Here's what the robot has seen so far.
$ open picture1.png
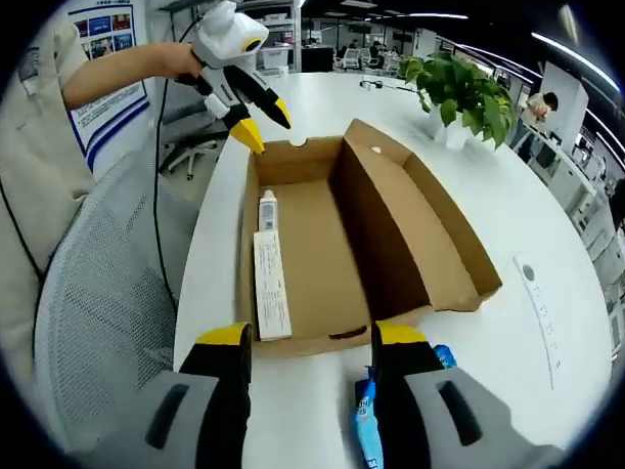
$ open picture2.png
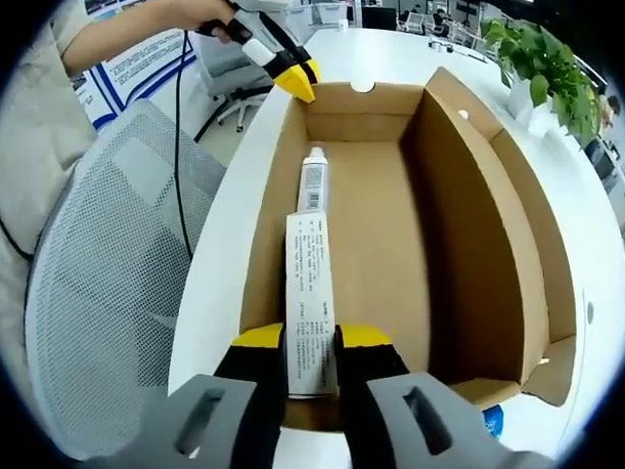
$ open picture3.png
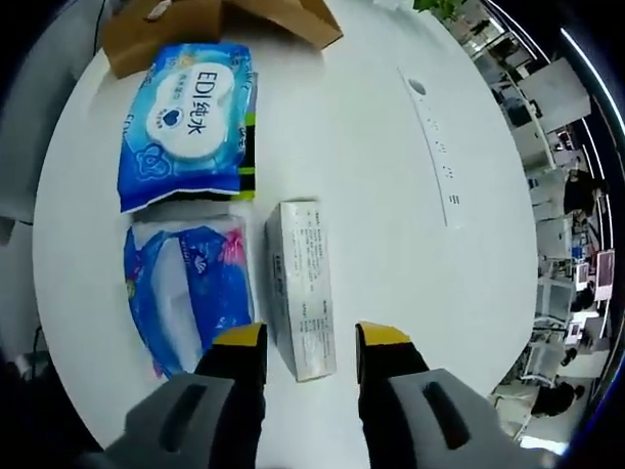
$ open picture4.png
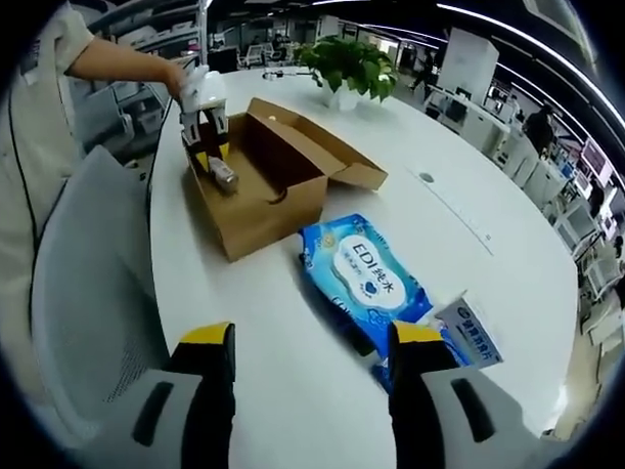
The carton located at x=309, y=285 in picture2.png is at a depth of 5 in.
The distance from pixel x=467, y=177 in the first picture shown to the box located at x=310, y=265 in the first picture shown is 18 in.
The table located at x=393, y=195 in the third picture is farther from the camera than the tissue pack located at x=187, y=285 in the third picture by 5 in.
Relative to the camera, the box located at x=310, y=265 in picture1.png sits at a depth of 11 in.
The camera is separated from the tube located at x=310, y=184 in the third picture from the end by 8 in.
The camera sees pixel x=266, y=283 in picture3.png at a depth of 7 in.
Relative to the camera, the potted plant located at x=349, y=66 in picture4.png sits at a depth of 21 in.
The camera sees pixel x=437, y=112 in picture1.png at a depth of 18 in.
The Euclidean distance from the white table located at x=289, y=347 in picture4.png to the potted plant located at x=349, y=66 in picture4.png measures 29 in.
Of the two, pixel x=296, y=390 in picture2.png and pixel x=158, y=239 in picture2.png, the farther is pixel x=158, y=239 in picture2.png.
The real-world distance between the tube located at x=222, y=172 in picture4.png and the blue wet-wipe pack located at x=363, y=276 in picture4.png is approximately 11 in.
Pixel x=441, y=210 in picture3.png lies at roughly 10 in from the camera.
